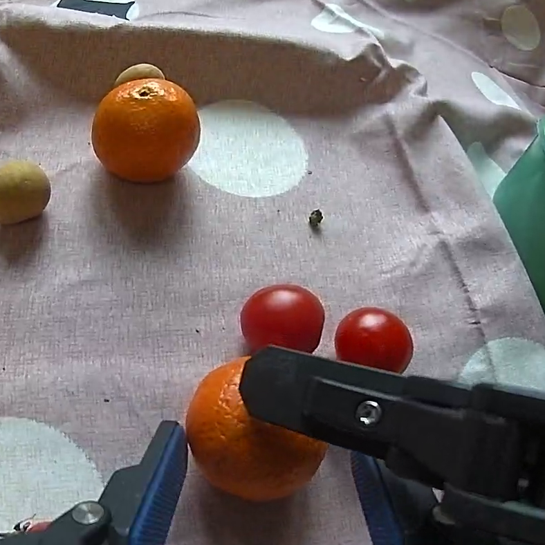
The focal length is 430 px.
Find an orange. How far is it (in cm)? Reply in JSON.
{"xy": [253, 458], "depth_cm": 10.5}
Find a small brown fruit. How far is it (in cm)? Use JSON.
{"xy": [19, 190], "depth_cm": 12.9}
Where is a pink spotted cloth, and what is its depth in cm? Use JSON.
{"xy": [372, 40], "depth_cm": 22.9}
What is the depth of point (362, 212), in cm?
20.4
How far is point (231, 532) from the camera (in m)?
0.126
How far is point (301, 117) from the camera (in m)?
0.222
